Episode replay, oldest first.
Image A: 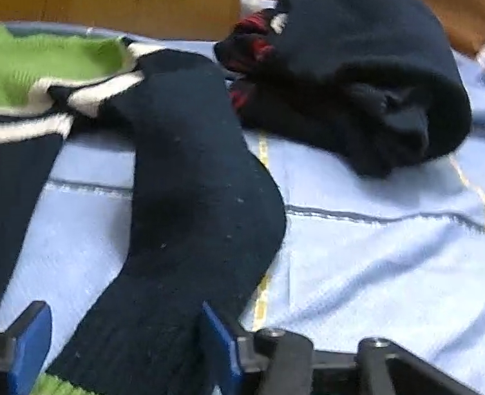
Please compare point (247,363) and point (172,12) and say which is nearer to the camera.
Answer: point (247,363)
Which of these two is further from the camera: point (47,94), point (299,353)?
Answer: point (47,94)
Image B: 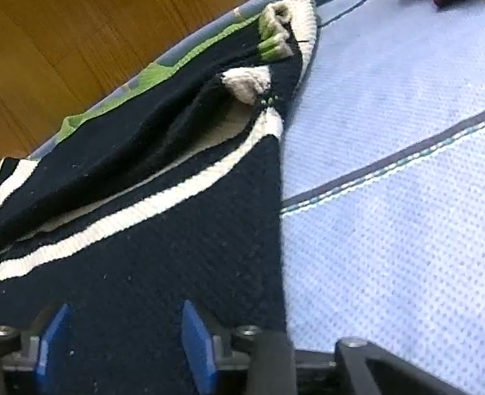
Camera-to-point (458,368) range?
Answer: ~10.6 centimeters
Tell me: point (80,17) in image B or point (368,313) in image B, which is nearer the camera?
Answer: point (368,313) in image B
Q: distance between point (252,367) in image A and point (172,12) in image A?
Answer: ~40.6 centimeters
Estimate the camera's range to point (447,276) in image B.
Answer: ~13.0 centimeters
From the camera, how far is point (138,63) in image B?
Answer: ~44.3 centimeters
